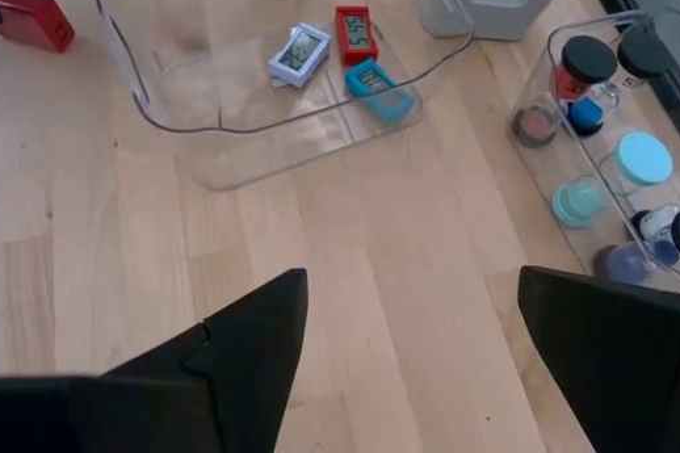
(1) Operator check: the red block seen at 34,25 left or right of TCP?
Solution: left
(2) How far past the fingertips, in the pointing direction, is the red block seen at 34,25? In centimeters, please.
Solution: 29.8 cm
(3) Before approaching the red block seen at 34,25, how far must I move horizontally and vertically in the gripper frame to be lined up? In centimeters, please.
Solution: left 30.5 cm; up 8.0 cm
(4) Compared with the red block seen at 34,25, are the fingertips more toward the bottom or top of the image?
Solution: bottom
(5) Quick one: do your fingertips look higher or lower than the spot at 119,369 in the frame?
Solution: higher
